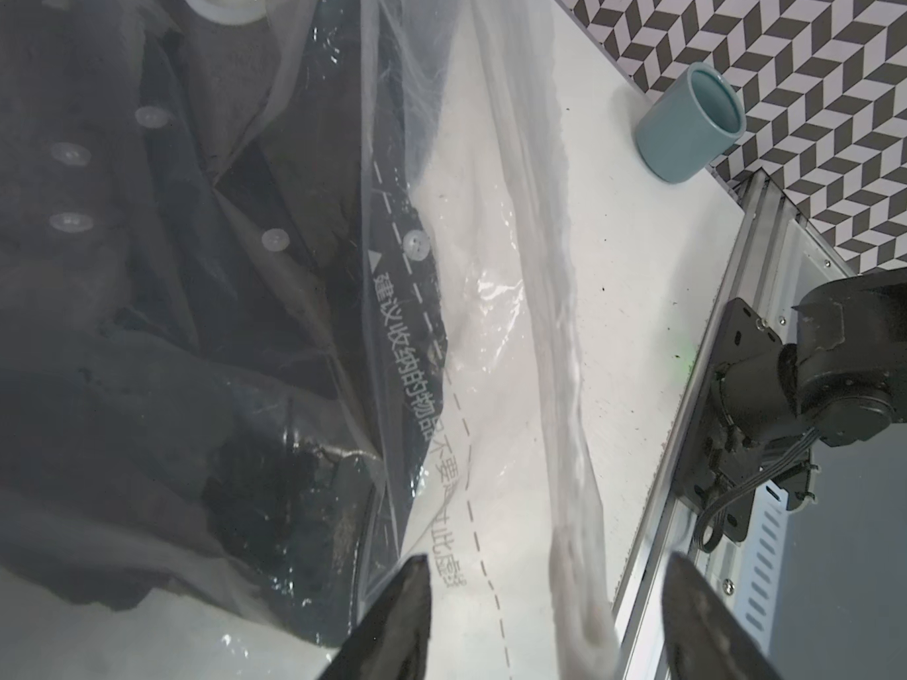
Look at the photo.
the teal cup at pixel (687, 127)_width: 3 inches
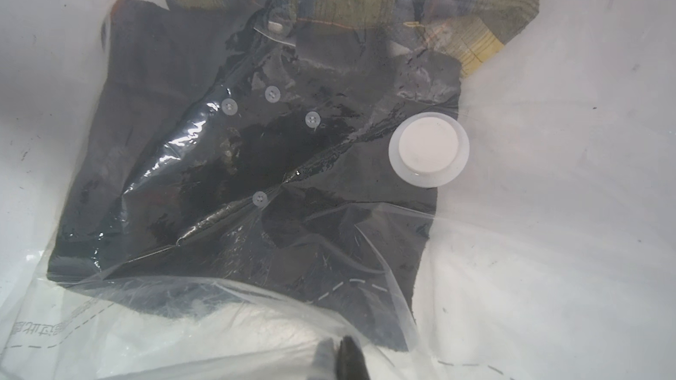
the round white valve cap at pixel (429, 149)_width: 2 inches
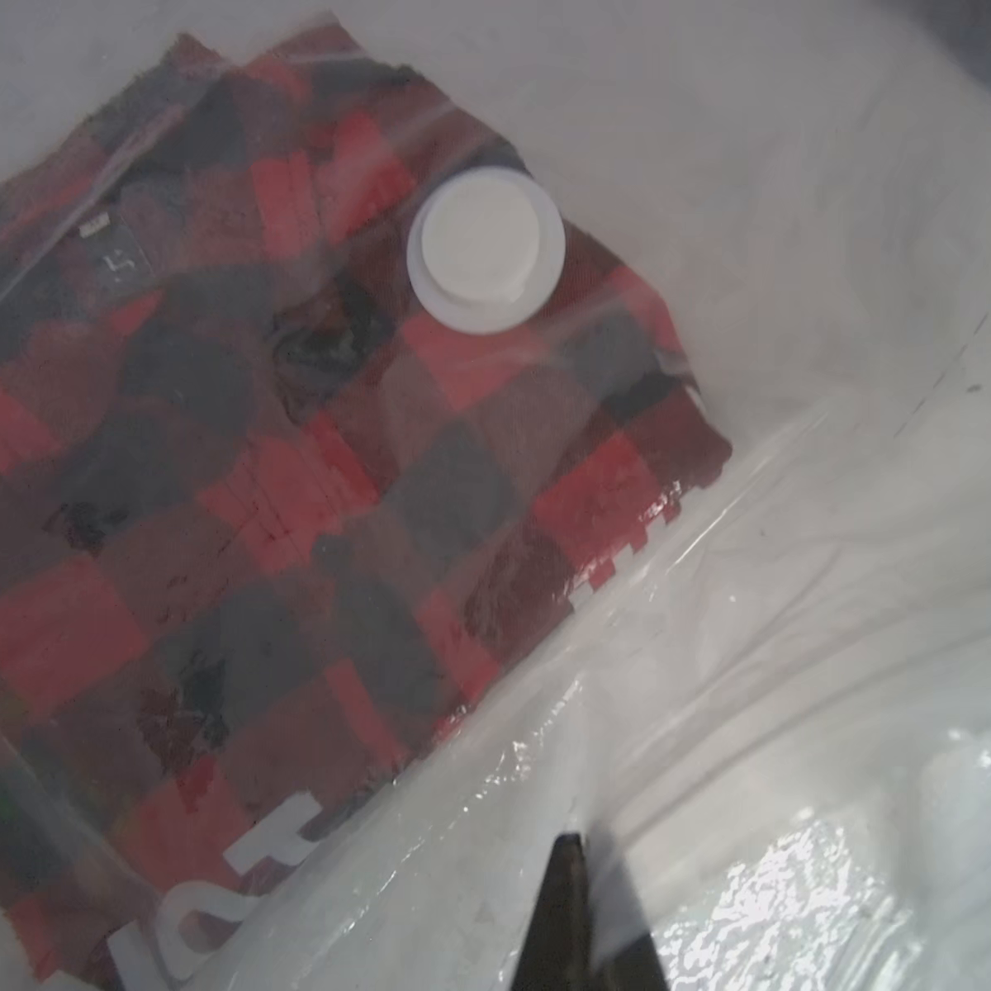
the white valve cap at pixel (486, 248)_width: 2 inches
